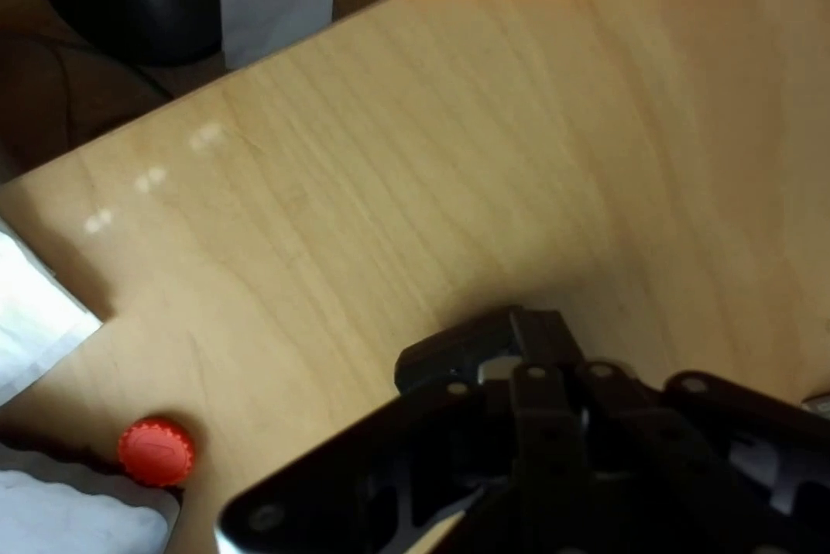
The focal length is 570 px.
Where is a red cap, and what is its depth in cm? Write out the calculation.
Pixel: (156, 452)
Edges: (117, 452), (195, 452)
Size in the image = 195 - 117 = 78 px
Real size ~ 3.4 cm
Depth = focal length * real size / size in the image = 570 * 3.4 / 78 = 24.8 cm
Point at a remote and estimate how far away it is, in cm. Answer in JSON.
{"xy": [445, 352], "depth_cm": 20.0}
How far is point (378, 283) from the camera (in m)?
0.22
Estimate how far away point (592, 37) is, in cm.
18.9
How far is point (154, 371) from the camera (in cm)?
23.5
